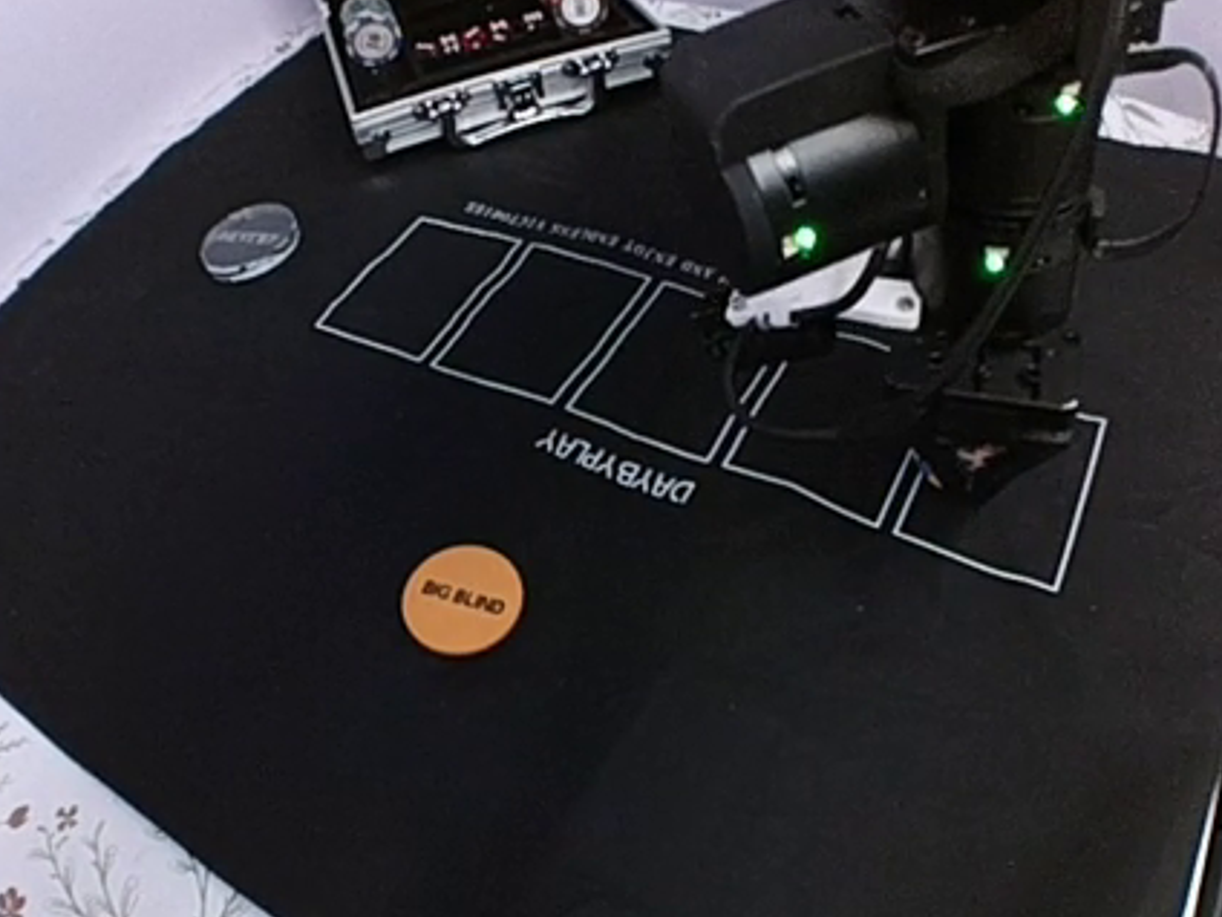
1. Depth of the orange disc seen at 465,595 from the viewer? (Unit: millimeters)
Roughly 384 mm.
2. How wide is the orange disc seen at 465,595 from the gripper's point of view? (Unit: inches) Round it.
It's about 2 in across.
